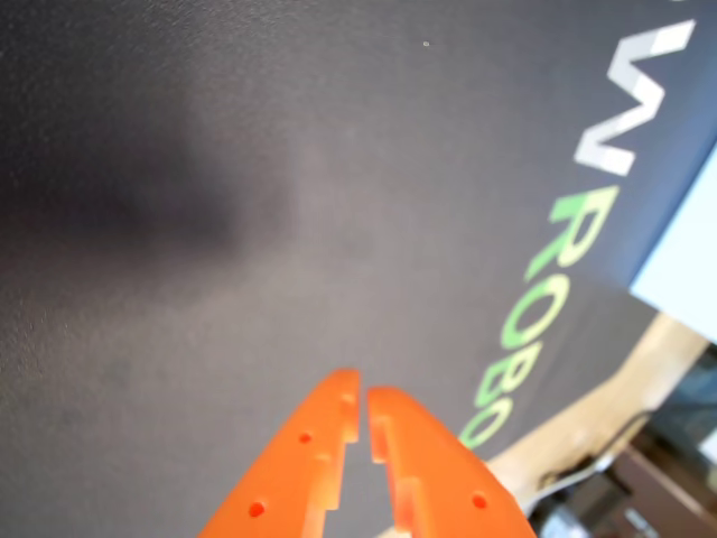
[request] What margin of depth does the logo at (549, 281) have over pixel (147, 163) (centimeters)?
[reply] 16.3
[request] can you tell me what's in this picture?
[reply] a gripper's orange fingers are over a mostly bare dark surface with white and green lettering, with some blurry clutter and a cable off to the lower right.
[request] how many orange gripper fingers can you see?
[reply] there are two orange gripper fingers.
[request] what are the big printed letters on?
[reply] a dark, flat surface
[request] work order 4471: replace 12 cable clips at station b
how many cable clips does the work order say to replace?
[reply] 12 cable clips
